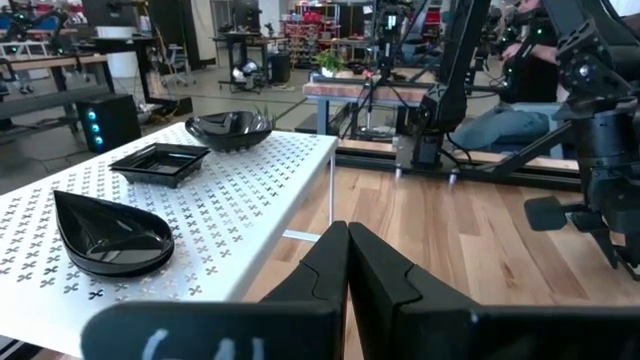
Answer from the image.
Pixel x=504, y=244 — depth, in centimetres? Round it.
Roughly 48 centimetres
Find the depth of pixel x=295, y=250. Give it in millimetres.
Roughly 467 millimetres
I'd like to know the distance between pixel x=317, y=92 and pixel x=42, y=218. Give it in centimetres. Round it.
Roughly 165 centimetres
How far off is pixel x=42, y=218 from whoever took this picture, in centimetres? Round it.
Roughly 24 centimetres
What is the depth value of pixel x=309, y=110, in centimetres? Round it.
Roughly 382 centimetres
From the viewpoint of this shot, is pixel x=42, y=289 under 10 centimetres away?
No
